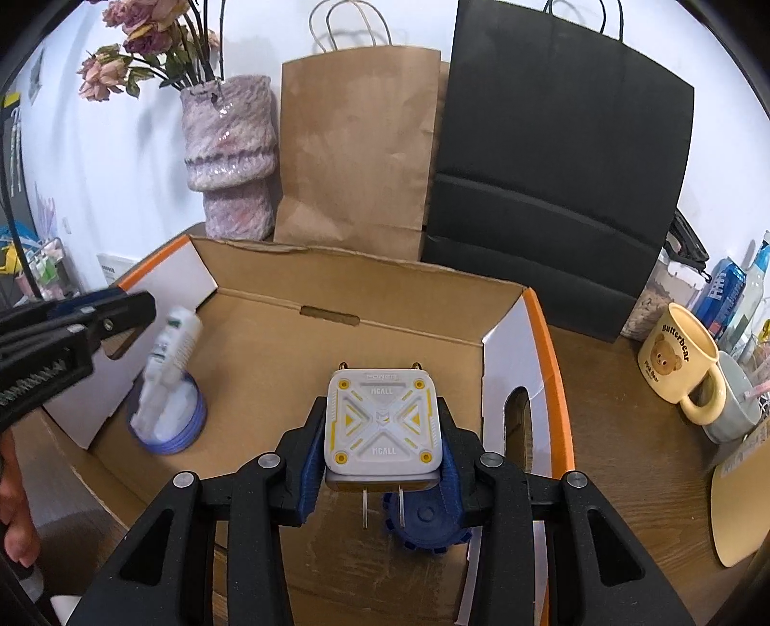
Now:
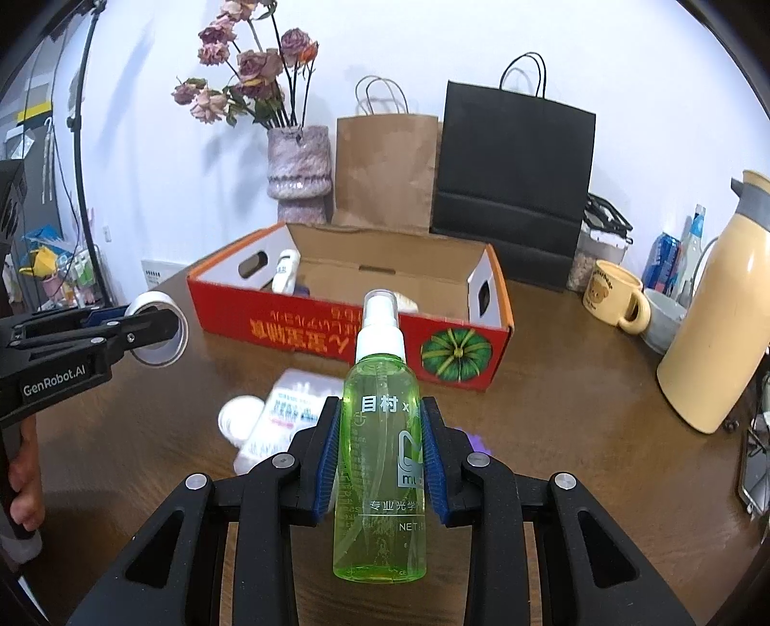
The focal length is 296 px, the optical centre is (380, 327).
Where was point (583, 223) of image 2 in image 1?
[663, 249]
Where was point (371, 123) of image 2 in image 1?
[330, 65]
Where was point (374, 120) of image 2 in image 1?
[334, 60]
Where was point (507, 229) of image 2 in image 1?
[552, 246]
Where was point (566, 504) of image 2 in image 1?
on the gripper
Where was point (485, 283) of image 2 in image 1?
[521, 389]
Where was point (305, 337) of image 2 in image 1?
hidden
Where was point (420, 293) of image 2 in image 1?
hidden
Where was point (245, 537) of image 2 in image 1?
on the gripper
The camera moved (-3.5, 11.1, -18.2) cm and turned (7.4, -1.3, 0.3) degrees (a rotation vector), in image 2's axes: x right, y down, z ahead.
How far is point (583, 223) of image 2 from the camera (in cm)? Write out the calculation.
Same point in image 1: (663, 249)
Lens distortion: too large to triangulate
Depth ≈ 38.1 cm
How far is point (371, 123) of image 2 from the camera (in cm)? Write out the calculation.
Same point in image 1: (330, 65)
Lens distortion: too large to triangulate
Depth ≈ 45.3 cm
